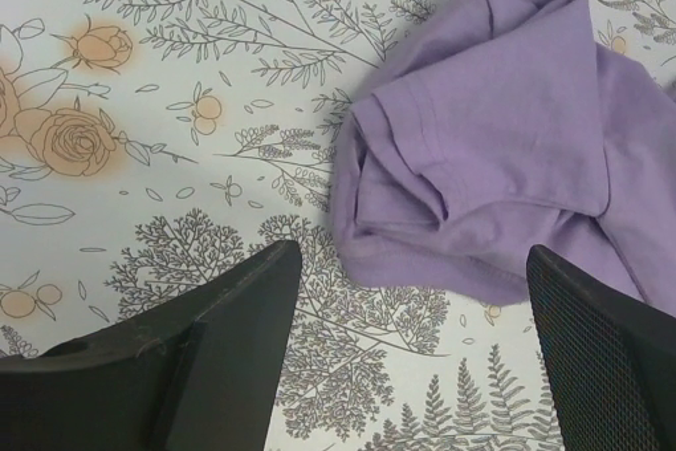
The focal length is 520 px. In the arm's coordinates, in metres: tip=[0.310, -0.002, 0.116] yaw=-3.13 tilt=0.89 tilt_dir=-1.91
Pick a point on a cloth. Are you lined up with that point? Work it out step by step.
Cloth: pixel (508, 135)
Where the gripper would land if lowered vertically: (336, 223)
Error right in the picture: about 0.074 m
Error up in the picture: about 0.039 m
Picture right, in the arm's axes = (cos(yaw), sin(yaw)) = (cos(-3.13), sin(-3.13)) = (-1.000, -0.012)
Picture up, in the arm's axes = (-sin(yaw), cos(yaw)) = (0.012, -1.000)
Move = error right * picture right + error up * picture up = 0.074 * (-1.000, -0.012) + 0.039 * (0.012, -1.000) = (-0.074, -0.040) m
New position = tip + move = (0.310, -0.002) + (-0.074, -0.040) = (0.236, -0.042) m
Distance to move = sqrt((-0.074)^2 + (-0.040)^2) = 0.084 m
Lined up (within 0.02 m)? 0.084 >= 0.02, so no
